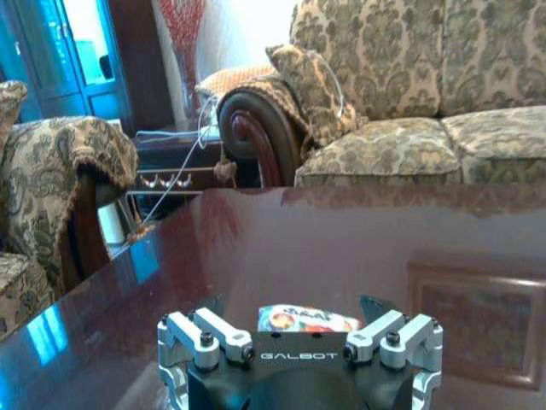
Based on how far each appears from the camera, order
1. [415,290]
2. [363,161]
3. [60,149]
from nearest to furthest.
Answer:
[415,290], [60,149], [363,161]

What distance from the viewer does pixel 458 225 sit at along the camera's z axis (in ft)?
1.215

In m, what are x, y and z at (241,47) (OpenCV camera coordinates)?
(-0.225, -0.837, 1.890)

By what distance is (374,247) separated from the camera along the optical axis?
1.143 feet

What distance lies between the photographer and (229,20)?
1876 millimetres

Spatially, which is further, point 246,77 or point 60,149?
point 246,77

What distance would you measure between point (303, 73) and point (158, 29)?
5.124 feet

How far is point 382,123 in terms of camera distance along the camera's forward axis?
4.010ft

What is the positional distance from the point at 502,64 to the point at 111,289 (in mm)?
1469

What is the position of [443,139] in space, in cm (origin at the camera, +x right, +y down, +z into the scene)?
(57.6, -18.2, 94.0)

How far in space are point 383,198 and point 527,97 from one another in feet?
3.538

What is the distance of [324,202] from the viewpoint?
0.492 m

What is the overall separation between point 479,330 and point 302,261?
0.182 metres

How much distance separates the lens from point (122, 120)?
192.2 centimetres

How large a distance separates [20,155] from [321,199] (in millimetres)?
781

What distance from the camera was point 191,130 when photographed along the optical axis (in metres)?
1.611

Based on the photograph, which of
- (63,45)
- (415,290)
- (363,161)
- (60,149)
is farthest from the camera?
(63,45)

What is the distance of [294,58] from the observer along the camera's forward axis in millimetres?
1108

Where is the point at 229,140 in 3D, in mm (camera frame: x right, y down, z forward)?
(-180, -212, 1115)

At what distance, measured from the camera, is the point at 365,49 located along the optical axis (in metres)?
1.320

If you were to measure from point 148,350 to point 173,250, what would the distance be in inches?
6.86

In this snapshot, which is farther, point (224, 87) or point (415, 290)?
point (224, 87)
